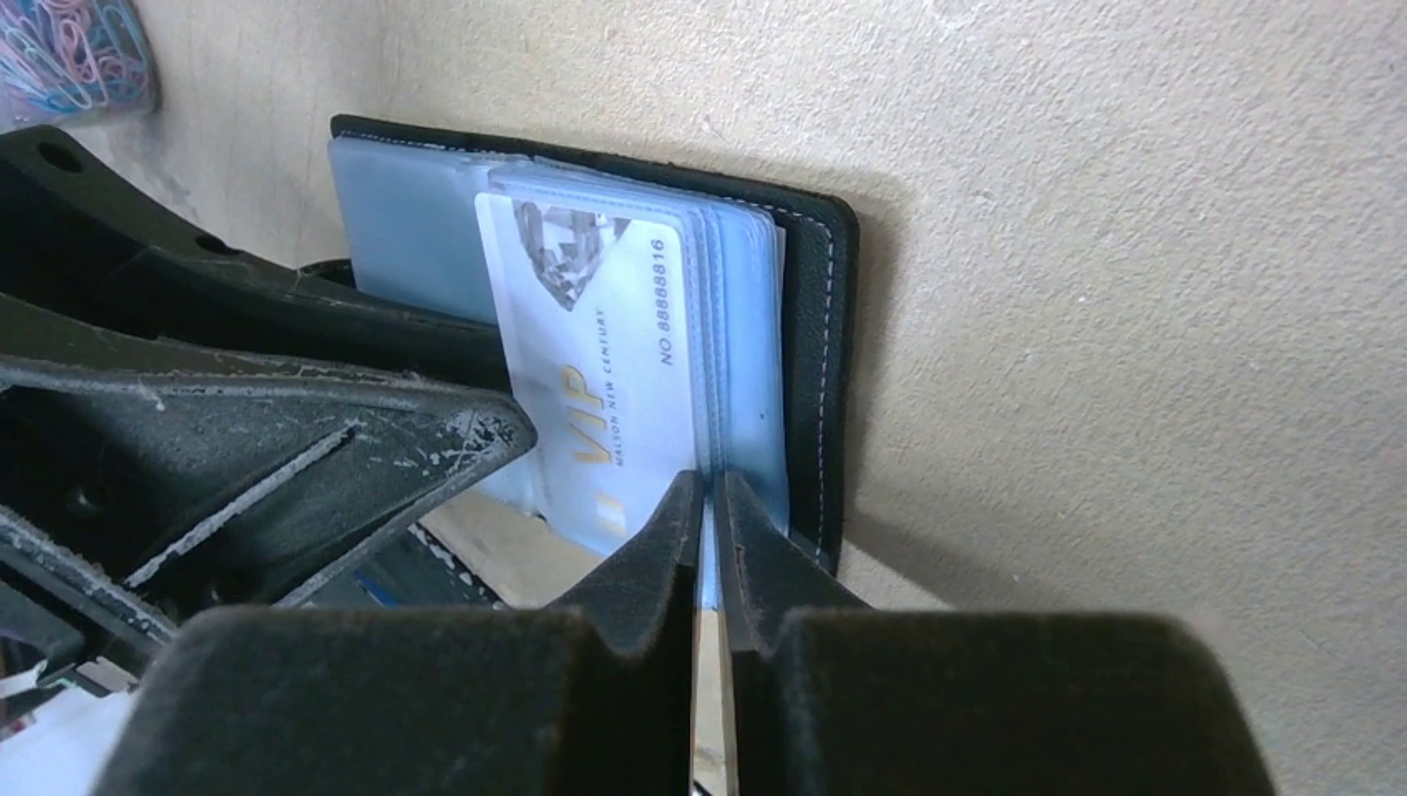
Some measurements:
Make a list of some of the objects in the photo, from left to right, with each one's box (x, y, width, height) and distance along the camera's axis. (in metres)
- black leather card holder: [332, 114, 527, 458], 0.117 m
- white VIP card: [475, 192, 222, 362], 0.142 m

